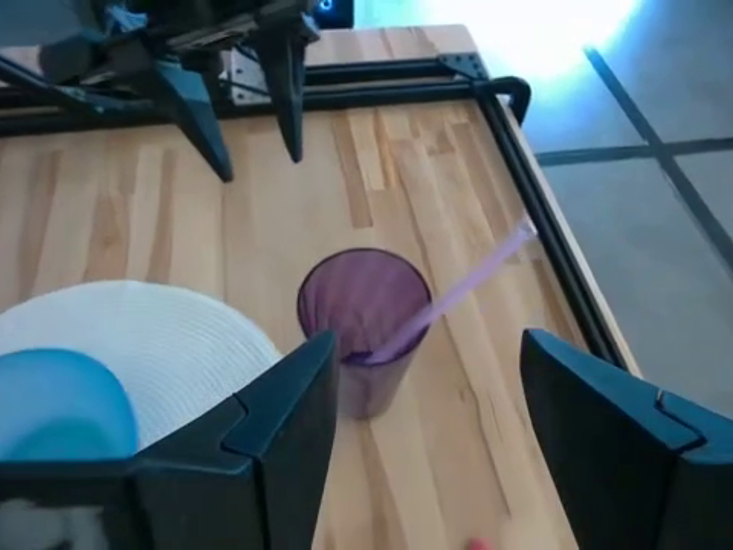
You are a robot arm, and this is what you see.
From this vantage point, how far off is pixel (439, 75)? (Unit: mm) Answer in a sentence.

From where the picture was taken, pixel (439, 75) is about 701 mm away.

Is pixel (608, 130) or is pixel (448, 61) the farther one from the camera? Answer in a sentence.

Seen from the camera, of pixel (608, 130) and pixel (448, 61) the further one is pixel (608, 130).

How far does the camera sit from pixel (180, 477)? (Unit: mm) Answer in a sentence.

The distance between the camera and pixel (180, 477) comes out to 42 mm.

Need depth of pixel (648, 32) from the camera. (Unit: mm) Answer in a sentence.

Looking through the camera, pixel (648, 32) is about 2369 mm away.

Which is the more faraway one, pixel (289, 405) or pixel (677, 28)? Answer in a sentence.

Comparing how far pixel (289, 405) and pixel (677, 28) are from the camera, the farther is pixel (677, 28).

